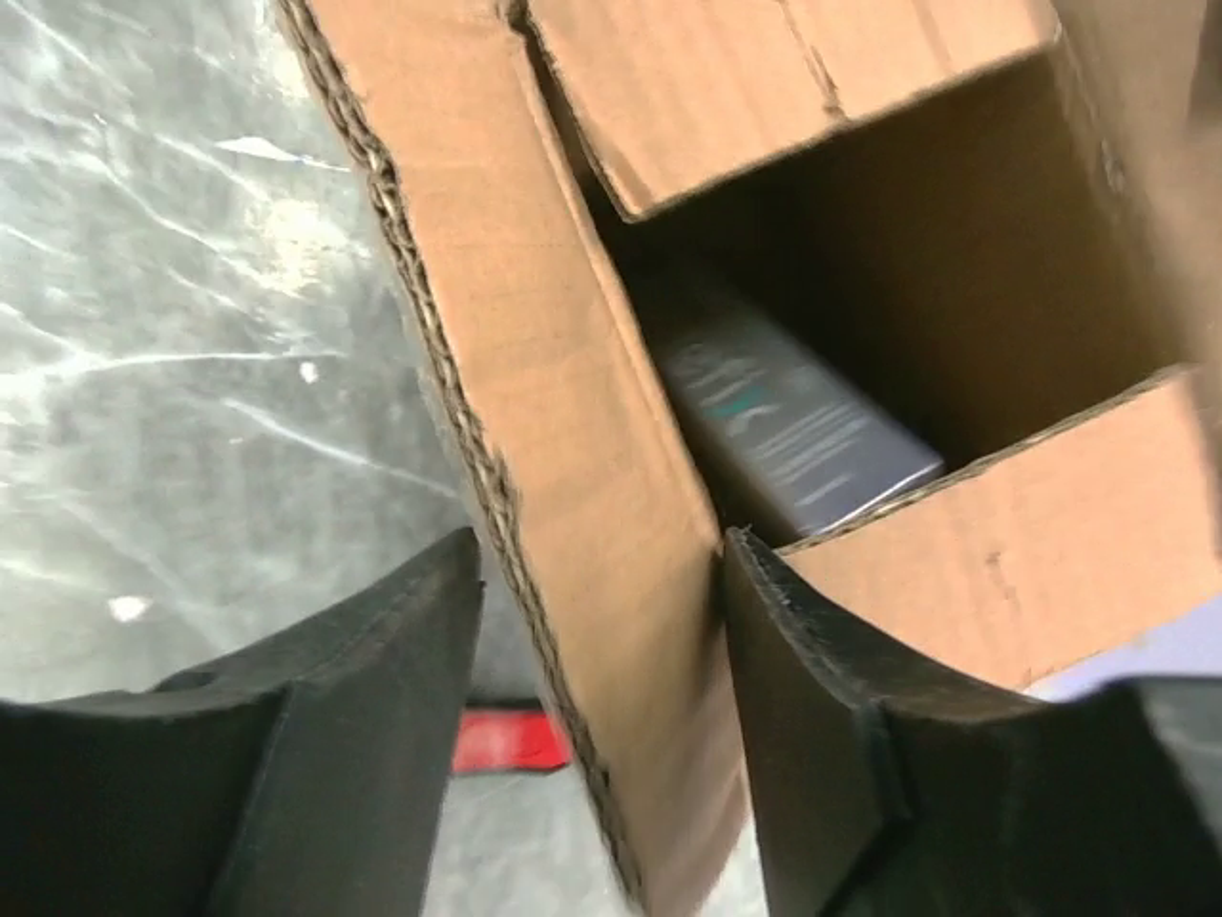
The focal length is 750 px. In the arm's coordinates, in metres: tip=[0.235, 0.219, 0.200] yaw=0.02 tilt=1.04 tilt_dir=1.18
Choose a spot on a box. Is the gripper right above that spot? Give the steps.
Box: at (1007, 190)
Spot straight below the gripper: (598, 547)
Error right in the image ≈ 0.094 m
Error up in the image ≈ 0.082 m
Image right, in the arm's axes = (cos(yaw), sin(yaw)) = (cos(0.02), sin(0.02)) = (1.000, 0.020)
Image up, in the arm's axes = (-sin(yaw), cos(yaw)) = (-0.020, 1.000)
Move = error right × image right + error up × image up = 0.094 × (1.000, 0.020) + 0.082 × (-0.020, 1.000) = (0.092, 0.084) m
New position = tip + move = (0.235, 0.219) + (0.092, 0.084) = (0.327, 0.303) m
Length of the move = √(0.092² + 0.084²) = 0.125 m
Lined up (within 0.02 m)? 0.125 ≥ 0.02, so no
